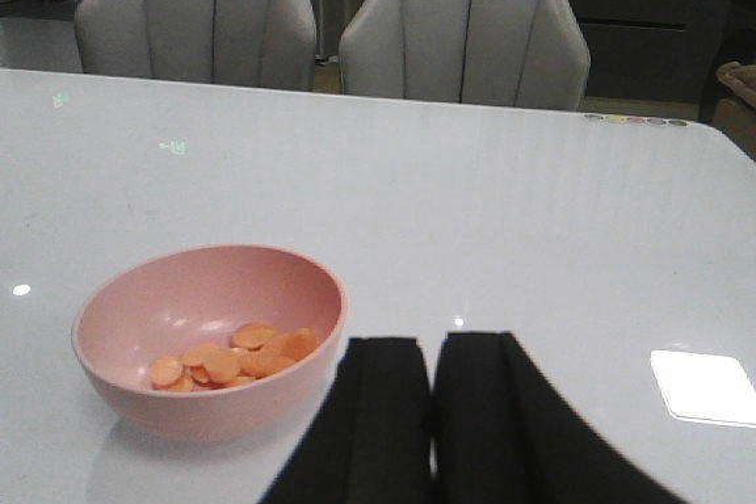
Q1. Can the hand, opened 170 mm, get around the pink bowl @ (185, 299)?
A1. Yep

